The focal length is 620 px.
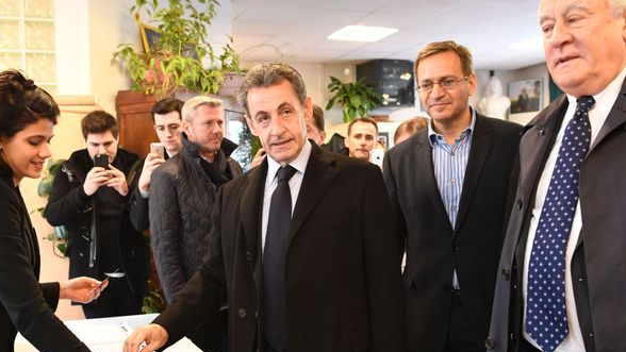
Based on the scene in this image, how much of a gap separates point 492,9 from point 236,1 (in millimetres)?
2968

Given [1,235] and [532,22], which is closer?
[1,235]

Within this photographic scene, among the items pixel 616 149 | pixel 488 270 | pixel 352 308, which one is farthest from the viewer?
pixel 488 270

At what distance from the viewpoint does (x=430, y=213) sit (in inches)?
87.9

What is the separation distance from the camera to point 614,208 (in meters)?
1.37

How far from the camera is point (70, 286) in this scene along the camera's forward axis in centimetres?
199

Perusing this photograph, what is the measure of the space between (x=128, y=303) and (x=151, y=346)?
70.1 inches

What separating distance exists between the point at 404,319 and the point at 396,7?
19.7ft

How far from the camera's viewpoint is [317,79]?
35.8 feet

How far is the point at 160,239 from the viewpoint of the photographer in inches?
112

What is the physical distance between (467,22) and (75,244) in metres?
6.14

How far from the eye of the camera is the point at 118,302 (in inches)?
131

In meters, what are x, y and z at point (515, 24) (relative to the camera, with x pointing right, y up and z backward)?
(2.65, 1.98, -8.21)

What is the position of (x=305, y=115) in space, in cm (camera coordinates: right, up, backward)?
(-2, 18, -187)

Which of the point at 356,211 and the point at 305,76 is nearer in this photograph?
the point at 356,211

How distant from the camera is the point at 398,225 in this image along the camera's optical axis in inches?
90.3

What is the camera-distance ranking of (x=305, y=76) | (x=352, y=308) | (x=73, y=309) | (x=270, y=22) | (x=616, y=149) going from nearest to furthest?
(x=616, y=149), (x=352, y=308), (x=73, y=309), (x=270, y=22), (x=305, y=76)

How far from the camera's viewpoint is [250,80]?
1785 mm

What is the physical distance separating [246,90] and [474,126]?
0.91m

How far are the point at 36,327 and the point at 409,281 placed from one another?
1.26m

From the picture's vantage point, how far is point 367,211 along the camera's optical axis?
173 cm

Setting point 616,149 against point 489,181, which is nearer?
point 616,149

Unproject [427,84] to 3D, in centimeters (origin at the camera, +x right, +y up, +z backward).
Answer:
(42, 34, -232)
